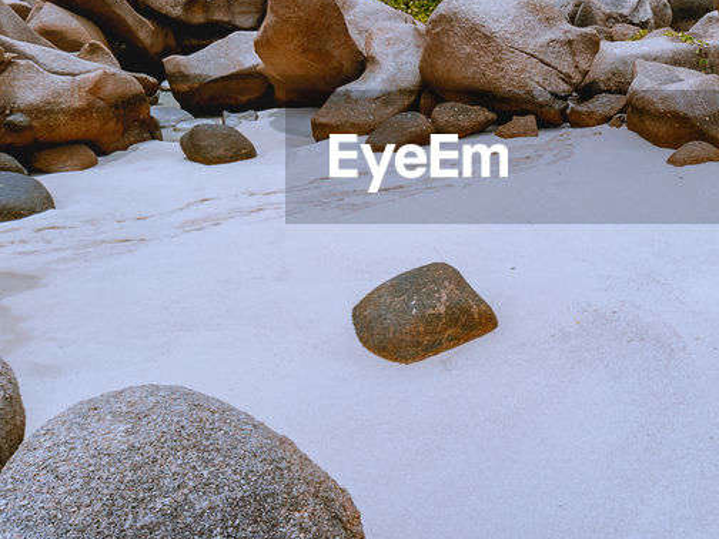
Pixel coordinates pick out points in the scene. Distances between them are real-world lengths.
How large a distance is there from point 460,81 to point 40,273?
4016 mm

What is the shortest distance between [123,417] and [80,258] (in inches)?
125

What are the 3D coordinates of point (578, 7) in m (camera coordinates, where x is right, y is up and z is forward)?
(3.57, 4.31, 11.32)

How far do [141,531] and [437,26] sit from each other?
242 inches

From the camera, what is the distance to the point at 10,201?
576 centimetres

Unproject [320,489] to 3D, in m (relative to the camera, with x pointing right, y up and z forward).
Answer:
(-0.05, -0.47, 1.81)

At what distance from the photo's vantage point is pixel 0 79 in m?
7.17

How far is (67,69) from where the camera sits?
25.5ft

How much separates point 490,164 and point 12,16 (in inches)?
221

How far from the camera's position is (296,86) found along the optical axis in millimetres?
8565

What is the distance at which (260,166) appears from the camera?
7123mm

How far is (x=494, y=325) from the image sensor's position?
3259 mm

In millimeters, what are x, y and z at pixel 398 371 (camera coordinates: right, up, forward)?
(190, -382, 3065)

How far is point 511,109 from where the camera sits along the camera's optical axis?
7018 millimetres

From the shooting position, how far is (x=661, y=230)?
13.5ft

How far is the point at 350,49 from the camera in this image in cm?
787
